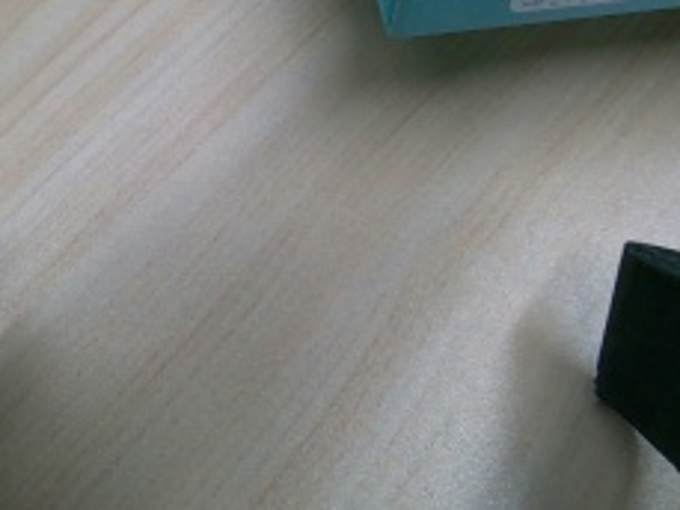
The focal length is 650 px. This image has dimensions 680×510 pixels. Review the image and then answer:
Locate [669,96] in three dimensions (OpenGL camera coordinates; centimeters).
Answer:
(6.1, 3.0, -13.2)

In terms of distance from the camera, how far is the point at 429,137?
0.120 metres

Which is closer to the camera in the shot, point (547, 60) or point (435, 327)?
point (435, 327)

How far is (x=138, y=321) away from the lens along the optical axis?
0.319 ft

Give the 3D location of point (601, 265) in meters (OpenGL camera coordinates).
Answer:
(0.042, -0.001, -0.114)

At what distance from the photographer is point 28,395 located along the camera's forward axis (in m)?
0.090

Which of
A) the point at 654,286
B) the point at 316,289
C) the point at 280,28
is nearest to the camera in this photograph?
the point at 654,286

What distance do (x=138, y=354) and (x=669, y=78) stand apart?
0.367ft

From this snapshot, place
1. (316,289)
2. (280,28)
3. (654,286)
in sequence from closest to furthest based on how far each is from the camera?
(654,286)
(316,289)
(280,28)

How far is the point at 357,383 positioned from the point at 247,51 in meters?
0.066

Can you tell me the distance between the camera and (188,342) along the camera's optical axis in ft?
0.320

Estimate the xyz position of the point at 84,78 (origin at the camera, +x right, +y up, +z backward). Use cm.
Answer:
(-4.8, 3.3, -11.4)

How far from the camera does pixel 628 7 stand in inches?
4.04

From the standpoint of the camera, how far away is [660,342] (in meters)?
0.085

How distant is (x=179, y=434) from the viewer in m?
0.092

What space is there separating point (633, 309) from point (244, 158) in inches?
2.47

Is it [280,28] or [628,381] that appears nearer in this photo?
[628,381]

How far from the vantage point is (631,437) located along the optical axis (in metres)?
0.103

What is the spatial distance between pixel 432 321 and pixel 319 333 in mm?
18

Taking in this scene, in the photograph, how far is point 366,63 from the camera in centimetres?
12.5

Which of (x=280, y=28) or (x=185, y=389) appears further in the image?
(x=280, y=28)

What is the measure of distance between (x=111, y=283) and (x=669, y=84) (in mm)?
111

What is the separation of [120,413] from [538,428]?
0.061 metres
